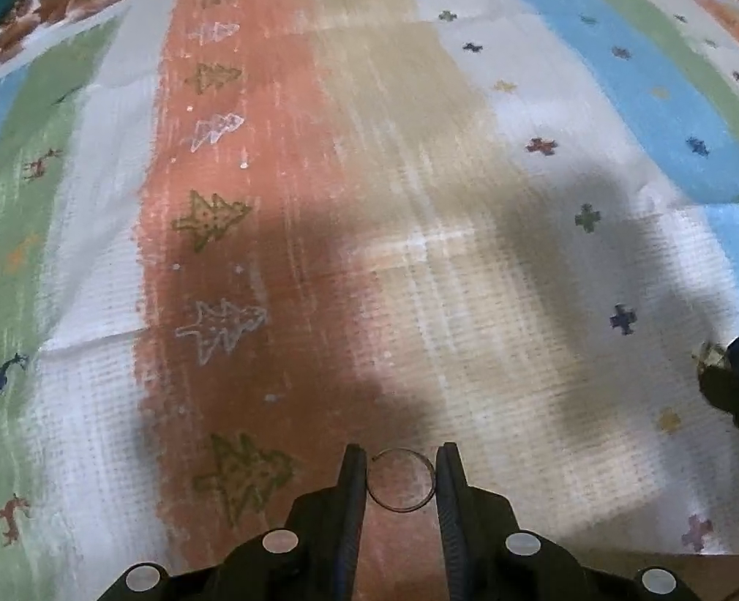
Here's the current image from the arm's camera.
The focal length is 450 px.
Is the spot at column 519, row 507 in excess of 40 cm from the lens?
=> no
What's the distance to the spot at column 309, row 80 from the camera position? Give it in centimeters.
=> 27.7 cm
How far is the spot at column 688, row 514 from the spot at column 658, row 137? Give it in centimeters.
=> 24.7 cm
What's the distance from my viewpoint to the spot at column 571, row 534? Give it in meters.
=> 0.156 m
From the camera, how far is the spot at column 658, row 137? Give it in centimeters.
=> 25.6 cm
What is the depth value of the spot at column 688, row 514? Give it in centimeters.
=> 15.5 cm
